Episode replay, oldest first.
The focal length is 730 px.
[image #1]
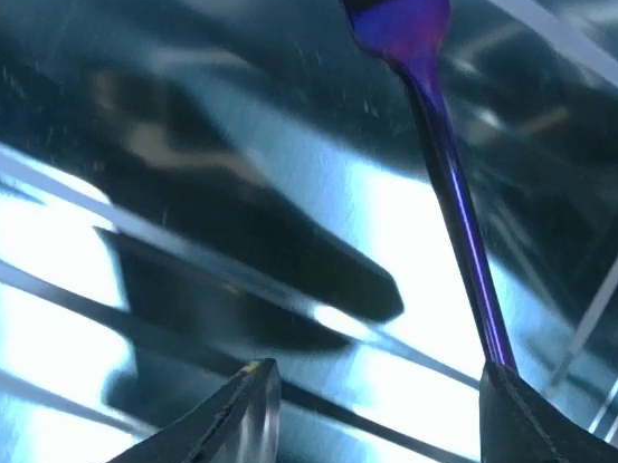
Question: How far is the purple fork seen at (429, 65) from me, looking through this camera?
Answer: roughly 6.6 inches

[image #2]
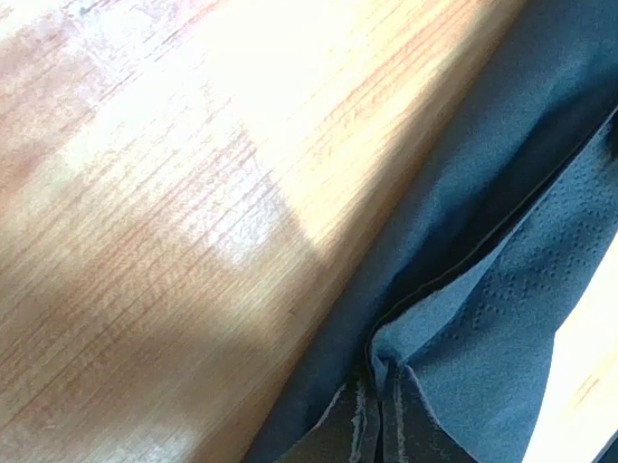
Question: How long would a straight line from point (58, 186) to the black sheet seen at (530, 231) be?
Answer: roughly 3.8 inches

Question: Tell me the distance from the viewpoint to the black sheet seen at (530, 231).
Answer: roughly 5.9 inches

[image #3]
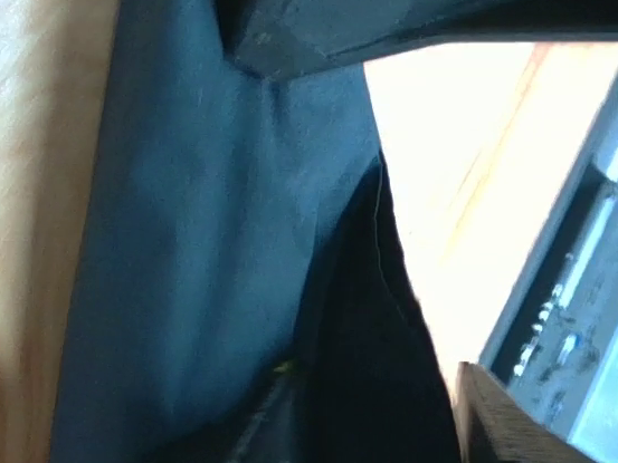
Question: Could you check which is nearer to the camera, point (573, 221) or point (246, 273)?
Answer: point (246, 273)

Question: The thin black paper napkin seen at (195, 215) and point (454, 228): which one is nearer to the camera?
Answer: the thin black paper napkin seen at (195, 215)

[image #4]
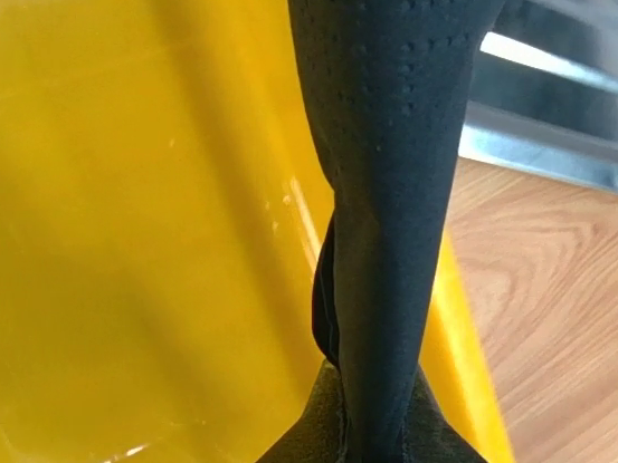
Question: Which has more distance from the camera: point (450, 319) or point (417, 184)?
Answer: point (450, 319)

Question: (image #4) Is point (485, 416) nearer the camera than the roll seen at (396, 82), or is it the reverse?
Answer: the roll seen at (396, 82)

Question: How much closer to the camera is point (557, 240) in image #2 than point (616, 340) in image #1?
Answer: 1.3 inches

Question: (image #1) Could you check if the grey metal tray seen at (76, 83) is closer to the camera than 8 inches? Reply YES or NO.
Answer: YES

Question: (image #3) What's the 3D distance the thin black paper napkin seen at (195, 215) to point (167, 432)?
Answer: roughly 1.4 inches

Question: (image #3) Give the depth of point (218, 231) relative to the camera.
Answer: roughly 4.5 inches

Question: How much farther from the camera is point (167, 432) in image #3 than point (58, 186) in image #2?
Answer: 0.8 inches

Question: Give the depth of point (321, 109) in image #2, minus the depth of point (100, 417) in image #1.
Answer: -2.2 inches

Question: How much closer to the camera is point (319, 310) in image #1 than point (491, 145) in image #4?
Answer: 3.4 inches

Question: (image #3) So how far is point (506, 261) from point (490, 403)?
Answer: roughly 4.9 inches

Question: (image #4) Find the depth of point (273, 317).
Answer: roughly 9.4 inches

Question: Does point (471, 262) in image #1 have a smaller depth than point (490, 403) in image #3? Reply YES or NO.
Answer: NO

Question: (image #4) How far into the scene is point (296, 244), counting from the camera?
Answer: roughly 9.4 inches

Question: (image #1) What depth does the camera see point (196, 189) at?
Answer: roughly 6.5 inches

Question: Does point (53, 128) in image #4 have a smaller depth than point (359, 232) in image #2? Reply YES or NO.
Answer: NO

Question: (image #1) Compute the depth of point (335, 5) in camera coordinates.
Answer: roughly 6.5 inches

